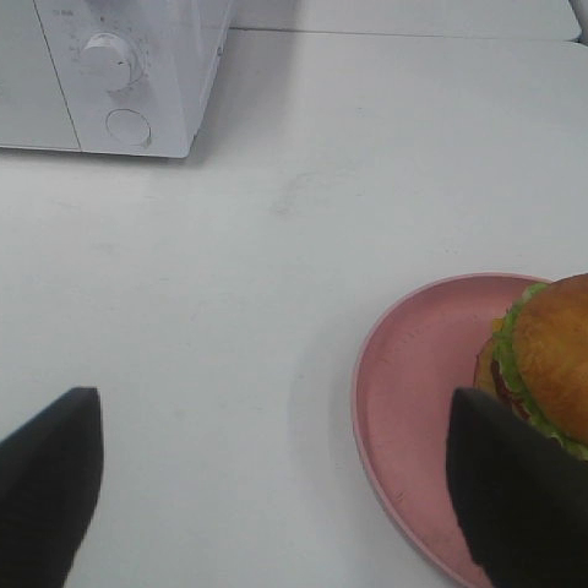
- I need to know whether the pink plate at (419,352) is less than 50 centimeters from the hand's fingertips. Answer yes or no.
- Yes
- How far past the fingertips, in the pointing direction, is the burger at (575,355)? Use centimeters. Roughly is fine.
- 20 centimeters
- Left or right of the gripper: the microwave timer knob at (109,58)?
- Left
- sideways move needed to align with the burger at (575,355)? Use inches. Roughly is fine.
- Right: 7 inches
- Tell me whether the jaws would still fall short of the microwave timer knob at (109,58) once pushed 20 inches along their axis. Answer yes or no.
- No
